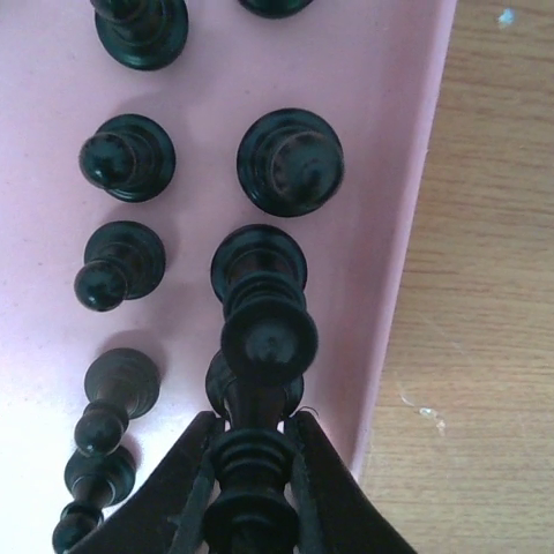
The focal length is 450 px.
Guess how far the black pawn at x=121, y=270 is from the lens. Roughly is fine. The camera is 8 cm from the black pawn at x=121, y=270.
